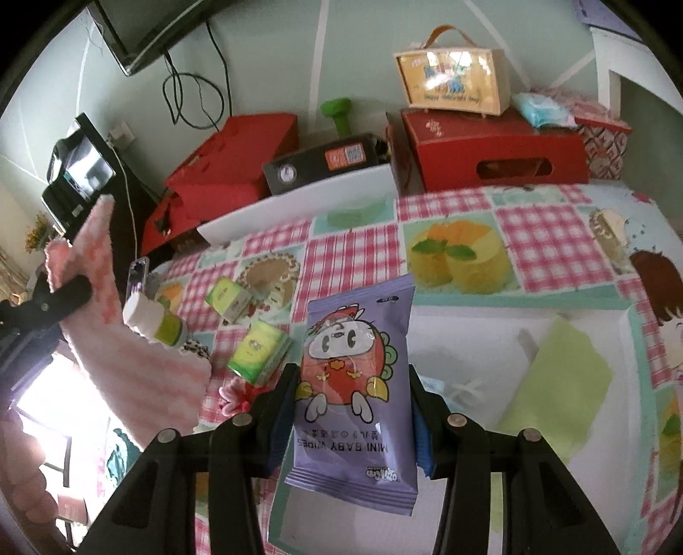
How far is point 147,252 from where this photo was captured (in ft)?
1.860

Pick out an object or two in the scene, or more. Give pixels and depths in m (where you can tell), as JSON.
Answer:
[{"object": "white board", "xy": [299, 205], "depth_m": 0.406}, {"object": "teal-rimmed tray", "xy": [632, 316]}, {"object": "green cloth", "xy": [559, 384], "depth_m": 0.148}, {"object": "pale blue face mask", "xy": [448, 391], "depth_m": 0.186}]

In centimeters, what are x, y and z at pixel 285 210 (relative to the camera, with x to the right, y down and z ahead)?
(-10.3, -15.2, 41.7)

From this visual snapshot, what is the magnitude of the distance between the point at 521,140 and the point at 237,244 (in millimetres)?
508

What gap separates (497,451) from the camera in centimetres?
6.3

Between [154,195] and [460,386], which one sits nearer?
[460,386]

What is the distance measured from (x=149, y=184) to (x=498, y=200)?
3.403ft

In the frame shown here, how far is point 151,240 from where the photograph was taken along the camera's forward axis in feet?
1.844

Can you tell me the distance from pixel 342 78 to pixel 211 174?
1.221ft

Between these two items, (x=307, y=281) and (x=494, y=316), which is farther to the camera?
(x=307, y=281)

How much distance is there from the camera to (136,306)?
264 millimetres

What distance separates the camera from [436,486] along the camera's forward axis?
147 mm

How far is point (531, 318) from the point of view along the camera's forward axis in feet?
0.616

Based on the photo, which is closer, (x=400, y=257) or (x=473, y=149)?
(x=400, y=257)

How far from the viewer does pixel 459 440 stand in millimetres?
68

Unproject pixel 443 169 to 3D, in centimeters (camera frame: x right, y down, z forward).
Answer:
(15.2, -20.5, 35.3)

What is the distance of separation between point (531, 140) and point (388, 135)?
259 mm

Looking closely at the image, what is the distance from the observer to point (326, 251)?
1.066 ft
